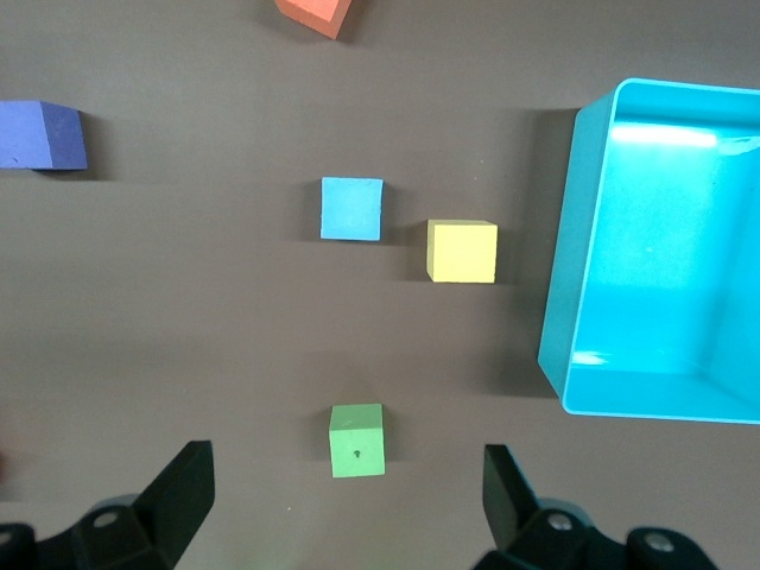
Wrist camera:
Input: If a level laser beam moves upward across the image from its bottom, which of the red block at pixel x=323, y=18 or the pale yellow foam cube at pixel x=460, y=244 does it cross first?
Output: The pale yellow foam cube
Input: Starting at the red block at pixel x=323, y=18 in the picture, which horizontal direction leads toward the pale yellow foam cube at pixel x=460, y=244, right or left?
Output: Right
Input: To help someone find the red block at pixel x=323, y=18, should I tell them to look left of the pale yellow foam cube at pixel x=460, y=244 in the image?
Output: Yes
